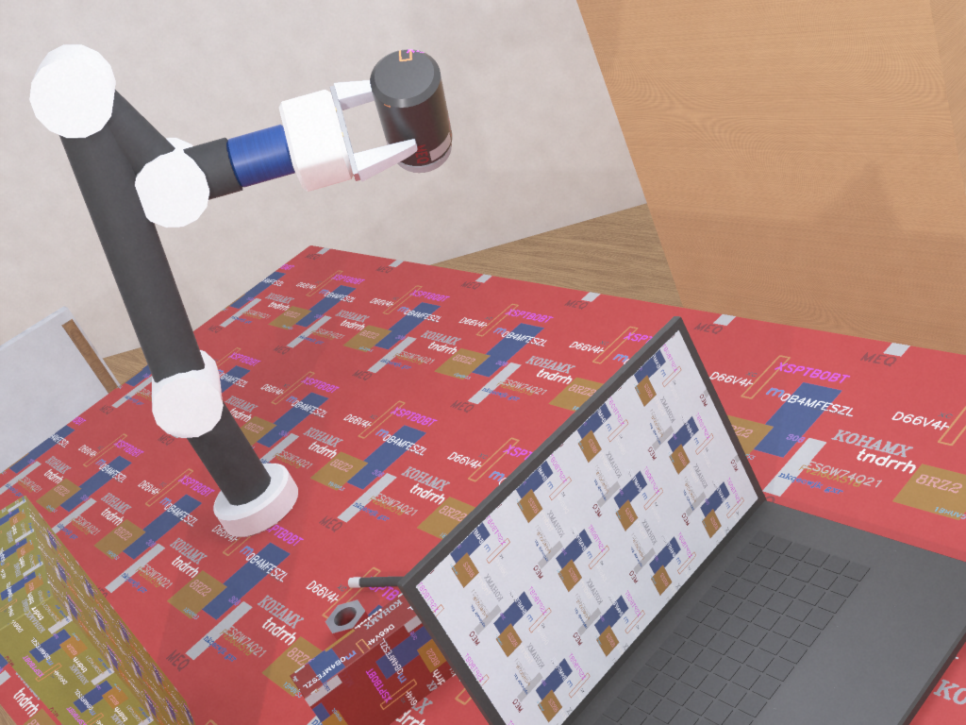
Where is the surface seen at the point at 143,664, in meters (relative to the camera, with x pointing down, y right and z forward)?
(0.278, -0.313, 1.040)

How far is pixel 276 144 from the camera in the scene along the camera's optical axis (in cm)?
118.9

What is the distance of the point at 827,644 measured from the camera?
0.883 meters

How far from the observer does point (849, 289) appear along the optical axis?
2.236 metres

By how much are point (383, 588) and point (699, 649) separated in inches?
14.62

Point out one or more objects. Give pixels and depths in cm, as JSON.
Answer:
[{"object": "nut", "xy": [346, 618], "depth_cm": 113.9}, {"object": "box", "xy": [374, 669], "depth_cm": 98.1}]

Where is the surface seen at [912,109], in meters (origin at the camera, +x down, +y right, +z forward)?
(-0.422, 0.718, 1.882)

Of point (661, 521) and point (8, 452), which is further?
point (8, 452)

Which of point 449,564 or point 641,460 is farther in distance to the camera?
point 641,460

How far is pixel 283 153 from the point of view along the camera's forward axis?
119.1cm

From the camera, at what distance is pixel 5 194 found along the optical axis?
421.1 cm

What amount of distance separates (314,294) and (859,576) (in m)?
1.142

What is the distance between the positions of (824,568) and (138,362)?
3.841m

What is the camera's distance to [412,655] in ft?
3.273

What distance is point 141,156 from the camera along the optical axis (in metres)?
1.156

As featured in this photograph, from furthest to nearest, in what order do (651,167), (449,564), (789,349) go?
(651,167) > (789,349) > (449,564)

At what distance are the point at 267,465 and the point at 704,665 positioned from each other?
26.21 inches

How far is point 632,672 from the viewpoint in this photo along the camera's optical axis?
93.5 cm
